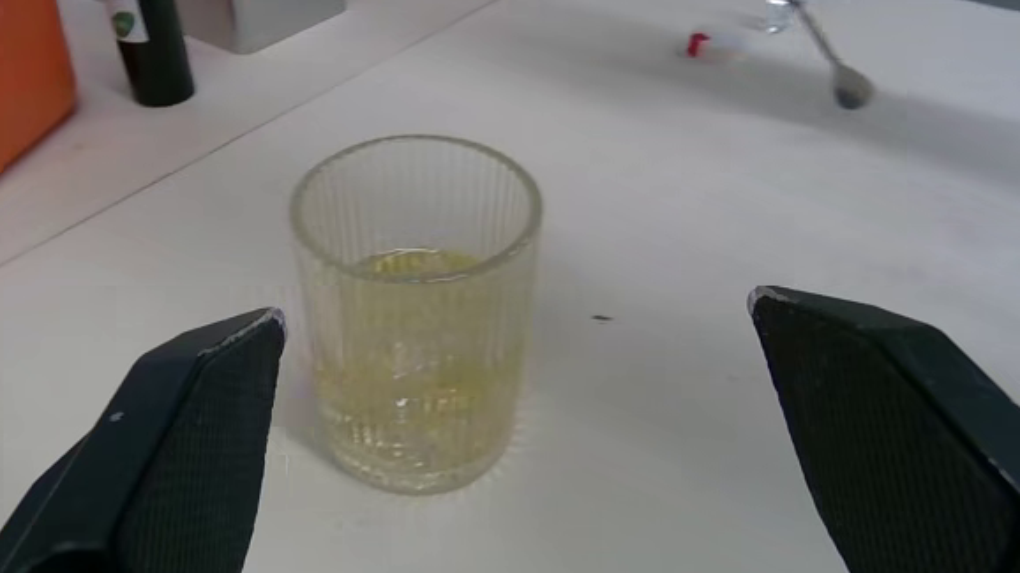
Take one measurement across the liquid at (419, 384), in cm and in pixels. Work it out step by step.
True size ≈ 6.4 cm
Edge pixels: (318, 384), (519, 384)
Size in pixels = 519 - 318 = 201 px
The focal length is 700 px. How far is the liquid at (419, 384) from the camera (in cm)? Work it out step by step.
Distance = focal length * true size / size in pixels = 700 * 6.4 / 201 = 22.3 cm
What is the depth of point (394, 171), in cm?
22.4
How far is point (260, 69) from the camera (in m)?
0.455
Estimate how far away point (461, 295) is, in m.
0.181
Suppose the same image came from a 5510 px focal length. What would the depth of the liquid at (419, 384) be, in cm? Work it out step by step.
Distance = focal length * true size / size in pixels = 5510 * 6.4 / 201 = 175.4 cm
